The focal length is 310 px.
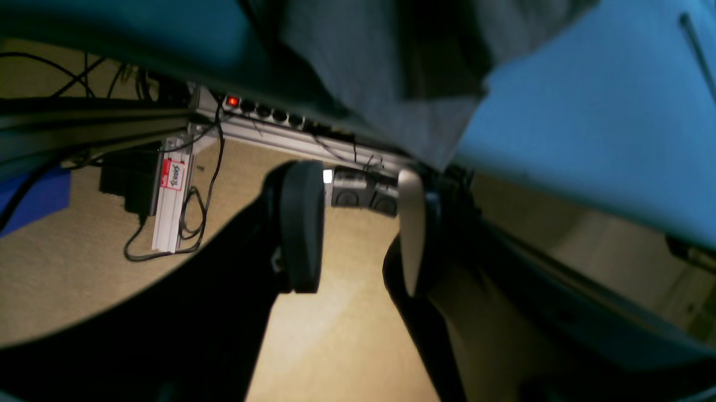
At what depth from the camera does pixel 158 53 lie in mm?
138

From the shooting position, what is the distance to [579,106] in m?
0.194

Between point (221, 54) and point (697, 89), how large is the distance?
30.8 cm

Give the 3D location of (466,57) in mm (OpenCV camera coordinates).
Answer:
(56, -75, 158)

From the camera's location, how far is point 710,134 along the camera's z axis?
0.225m

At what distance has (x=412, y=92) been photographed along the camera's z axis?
159 millimetres

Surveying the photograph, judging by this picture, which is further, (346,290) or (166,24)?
(346,290)

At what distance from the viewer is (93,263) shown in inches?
34.61

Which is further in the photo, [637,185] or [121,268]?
[121,268]

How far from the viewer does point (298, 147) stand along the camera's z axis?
2.565 ft

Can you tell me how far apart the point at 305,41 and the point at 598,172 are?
0.214 meters

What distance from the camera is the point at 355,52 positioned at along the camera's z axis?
0.141 metres

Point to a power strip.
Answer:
(269, 109)

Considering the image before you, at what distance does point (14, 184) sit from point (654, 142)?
490mm

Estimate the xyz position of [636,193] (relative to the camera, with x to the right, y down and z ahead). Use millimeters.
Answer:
(209, -6, 228)

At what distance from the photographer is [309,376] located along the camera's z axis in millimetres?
1061

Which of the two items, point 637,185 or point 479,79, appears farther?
point 637,185

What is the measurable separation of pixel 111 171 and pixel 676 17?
3.218 feet
